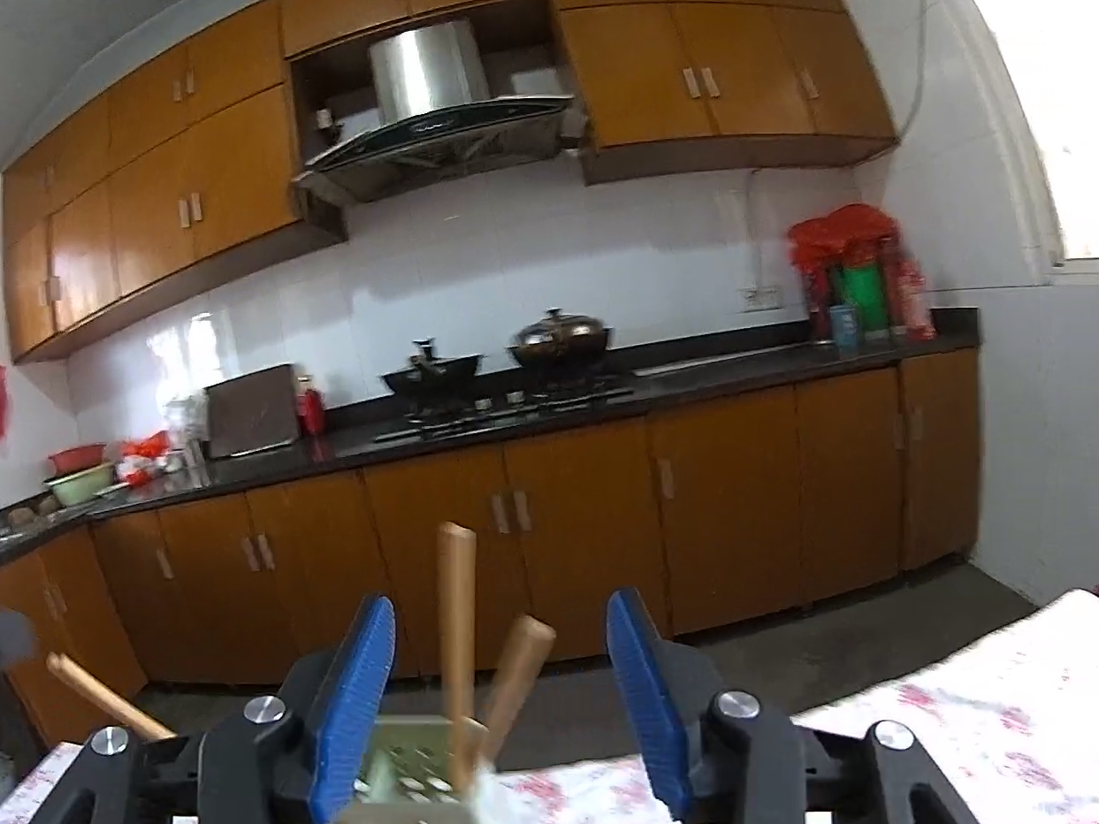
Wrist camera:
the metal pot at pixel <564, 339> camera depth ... 1.43 metres
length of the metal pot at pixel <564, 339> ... 0.26 metres
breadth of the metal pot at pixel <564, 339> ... 0.16 metres
